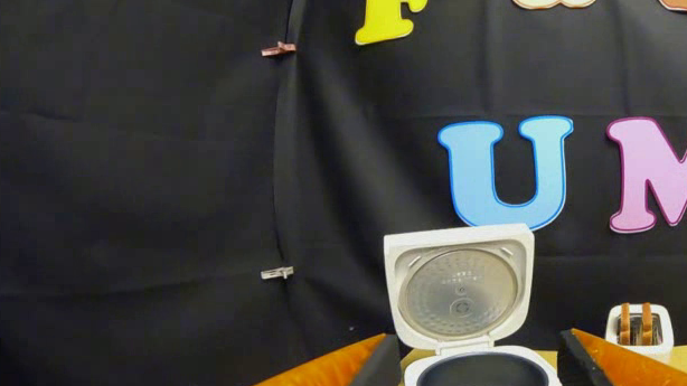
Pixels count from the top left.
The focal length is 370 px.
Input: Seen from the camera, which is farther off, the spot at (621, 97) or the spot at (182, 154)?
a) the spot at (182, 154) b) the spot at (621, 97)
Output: a)
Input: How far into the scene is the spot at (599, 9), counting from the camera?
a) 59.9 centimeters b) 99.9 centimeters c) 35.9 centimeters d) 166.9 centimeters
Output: a)
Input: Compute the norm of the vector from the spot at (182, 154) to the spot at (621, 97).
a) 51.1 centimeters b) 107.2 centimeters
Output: b)
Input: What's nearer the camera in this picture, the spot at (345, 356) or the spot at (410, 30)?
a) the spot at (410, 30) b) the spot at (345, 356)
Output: b)
